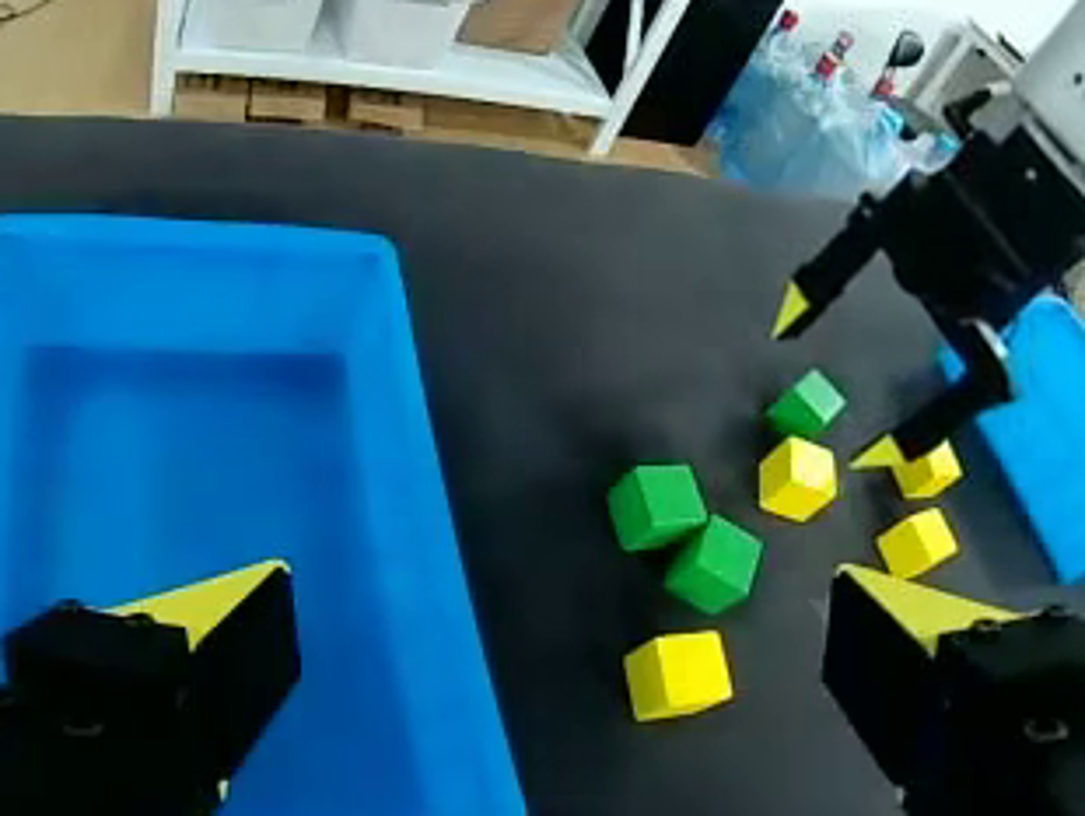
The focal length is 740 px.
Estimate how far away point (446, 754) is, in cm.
20.0
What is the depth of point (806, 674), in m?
0.309
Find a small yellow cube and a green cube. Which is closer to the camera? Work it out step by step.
Small yellow cube: at (918, 544), depth ~ 35.9 cm
Green cube: at (652, 502), depth ~ 31.2 cm
Depths: 31.2 < 35.9
Answer: green cube
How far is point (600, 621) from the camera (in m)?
0.292
